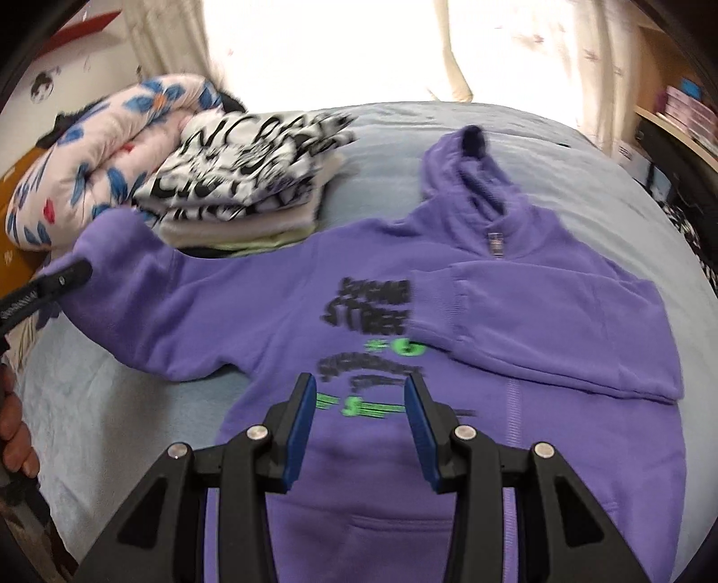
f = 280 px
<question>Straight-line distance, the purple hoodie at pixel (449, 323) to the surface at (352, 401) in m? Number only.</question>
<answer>0.114</answer>
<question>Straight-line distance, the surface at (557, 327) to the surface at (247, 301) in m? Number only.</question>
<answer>0.348</answer>
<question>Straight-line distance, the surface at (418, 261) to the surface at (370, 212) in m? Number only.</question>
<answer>0.131</answer>
